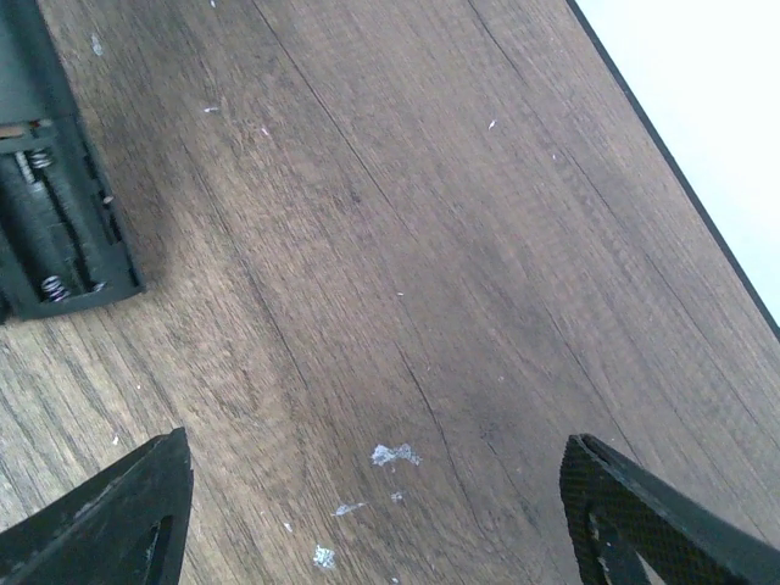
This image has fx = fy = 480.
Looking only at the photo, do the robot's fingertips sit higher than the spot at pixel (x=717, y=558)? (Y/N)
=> Y.
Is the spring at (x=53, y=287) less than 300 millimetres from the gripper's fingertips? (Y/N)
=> Y.
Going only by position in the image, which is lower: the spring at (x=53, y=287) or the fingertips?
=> The fingertips.
